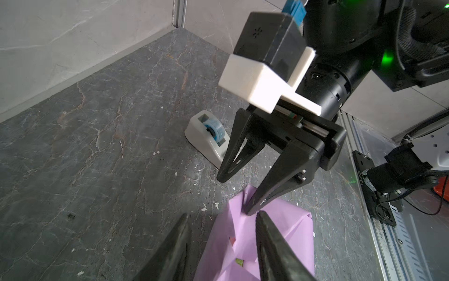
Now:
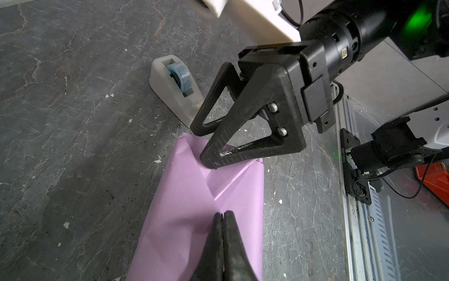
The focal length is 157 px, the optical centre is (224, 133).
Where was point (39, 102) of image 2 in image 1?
[104, 169]
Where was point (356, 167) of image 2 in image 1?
[375, 189]
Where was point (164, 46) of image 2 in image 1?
[190, 97]
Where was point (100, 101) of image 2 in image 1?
[150, 159]
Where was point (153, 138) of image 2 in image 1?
[196, 187]
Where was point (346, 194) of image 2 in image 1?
[370, 218]
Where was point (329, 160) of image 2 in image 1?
[348, 185]
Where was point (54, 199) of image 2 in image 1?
[129, 259]
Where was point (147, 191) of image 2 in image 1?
[200, 240]
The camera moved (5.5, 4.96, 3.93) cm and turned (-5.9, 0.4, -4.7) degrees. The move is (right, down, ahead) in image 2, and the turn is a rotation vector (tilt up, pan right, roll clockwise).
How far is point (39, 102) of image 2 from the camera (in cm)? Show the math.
Same point in image 1: (104, 169)
Lens distortion: small
With the camera's turn undone = (104, 169) rotated by (5.9, -0.4, 4.7) degrees = (102, 143)
Disparity in x = 102 - 39 = 63 px
Pixels from centre = 102 - 224 = -122 px
Depth = (focal length * move right - pixels from centre * move ahead) / disparity = (157 * 5.5 - (-122) * 3.93) / 63 = (863.5 - (-479.46)) / 63 = 1342.96 / 63 = 21.3 cm
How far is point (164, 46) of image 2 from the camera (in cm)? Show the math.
Same point in image 1: (190, 97)
Lens distortion: small, but non-square pixels can throw off triangulation
Estimated depth ≈ 34.9 cm
